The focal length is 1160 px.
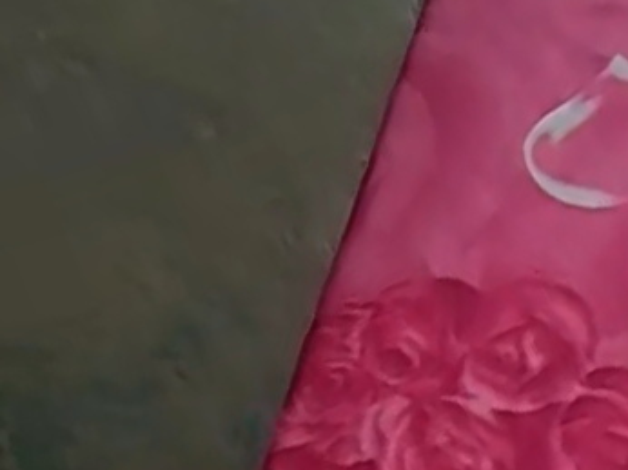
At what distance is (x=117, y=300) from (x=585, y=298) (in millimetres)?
1179

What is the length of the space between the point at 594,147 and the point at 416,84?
11.0cm

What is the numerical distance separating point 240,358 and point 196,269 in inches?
17.61

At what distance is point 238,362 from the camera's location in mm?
1223

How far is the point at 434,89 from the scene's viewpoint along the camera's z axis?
62.3 cm

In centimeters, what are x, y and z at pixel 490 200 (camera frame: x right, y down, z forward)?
(8.5, -1.7, 55.6)

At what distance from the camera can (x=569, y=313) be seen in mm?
496

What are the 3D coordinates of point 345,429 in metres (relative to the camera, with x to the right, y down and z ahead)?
(0.013, 0.079, 0.471)

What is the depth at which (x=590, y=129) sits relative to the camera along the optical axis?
0.579 meters

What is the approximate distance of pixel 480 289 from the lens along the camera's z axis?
0.517 meters

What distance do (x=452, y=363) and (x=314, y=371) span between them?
0.199 feet

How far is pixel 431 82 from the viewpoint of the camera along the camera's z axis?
62.8 cm

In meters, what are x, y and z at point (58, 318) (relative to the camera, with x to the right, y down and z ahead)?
(-0.327, 0.111, 1.568)

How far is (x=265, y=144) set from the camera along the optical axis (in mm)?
1642

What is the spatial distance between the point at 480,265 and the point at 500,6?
0.675ft

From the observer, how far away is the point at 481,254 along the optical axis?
53.3 centimetres

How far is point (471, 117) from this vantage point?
0.600 meters
